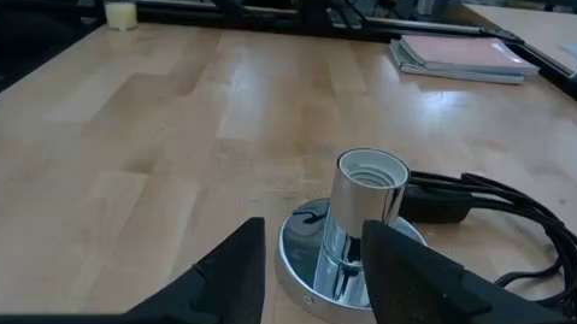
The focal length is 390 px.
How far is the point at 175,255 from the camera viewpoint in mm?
260

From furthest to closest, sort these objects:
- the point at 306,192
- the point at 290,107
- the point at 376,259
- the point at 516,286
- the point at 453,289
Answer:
the point at 290,107
the point at 306,192
the point at 516,286
the point at 376,259
the point at 453,289

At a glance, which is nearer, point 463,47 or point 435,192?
point 435,192

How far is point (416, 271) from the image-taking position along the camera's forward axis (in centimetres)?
7.4

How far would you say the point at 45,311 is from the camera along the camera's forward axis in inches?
8.54

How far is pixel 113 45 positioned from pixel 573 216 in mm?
599

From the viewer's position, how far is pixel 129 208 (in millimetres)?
292

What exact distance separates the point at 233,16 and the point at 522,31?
61.0cm

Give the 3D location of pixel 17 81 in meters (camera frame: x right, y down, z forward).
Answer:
(-0.323, -0.096, 0.451)

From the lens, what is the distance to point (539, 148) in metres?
0.43

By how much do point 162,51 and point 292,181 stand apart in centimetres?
35.1

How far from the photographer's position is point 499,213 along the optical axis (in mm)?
330

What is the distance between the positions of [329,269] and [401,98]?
32.7 cm

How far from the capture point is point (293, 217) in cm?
27.0

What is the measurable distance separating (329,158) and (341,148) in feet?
0.07

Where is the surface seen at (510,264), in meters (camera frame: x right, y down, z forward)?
(0.159, 0.074, 0.284)

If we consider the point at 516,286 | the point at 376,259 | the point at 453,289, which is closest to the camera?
the point at 453,289

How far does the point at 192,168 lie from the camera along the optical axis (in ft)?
1.12

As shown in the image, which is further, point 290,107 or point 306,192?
point 290,107

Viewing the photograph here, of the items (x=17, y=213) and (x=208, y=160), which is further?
(x=208, y=160)

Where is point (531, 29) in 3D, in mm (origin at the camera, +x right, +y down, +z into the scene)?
(529, -288, 866)

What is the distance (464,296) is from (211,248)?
22.4 centimetres

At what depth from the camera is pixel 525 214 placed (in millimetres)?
301
